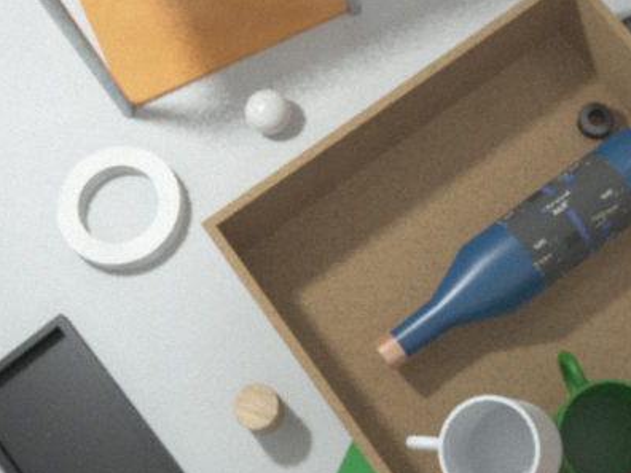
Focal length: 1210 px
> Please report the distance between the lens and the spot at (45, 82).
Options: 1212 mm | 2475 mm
1212 mm
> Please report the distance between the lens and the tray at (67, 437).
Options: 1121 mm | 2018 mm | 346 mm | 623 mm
1121 mm
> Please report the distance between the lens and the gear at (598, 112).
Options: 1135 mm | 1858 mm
1135 mm
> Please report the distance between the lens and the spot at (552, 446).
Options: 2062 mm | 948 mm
948 mm
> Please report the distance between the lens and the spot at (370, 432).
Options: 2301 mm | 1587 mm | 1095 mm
1095 mm
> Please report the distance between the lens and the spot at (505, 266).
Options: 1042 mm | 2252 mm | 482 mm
1042 mm
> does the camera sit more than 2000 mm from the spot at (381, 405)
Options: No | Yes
No
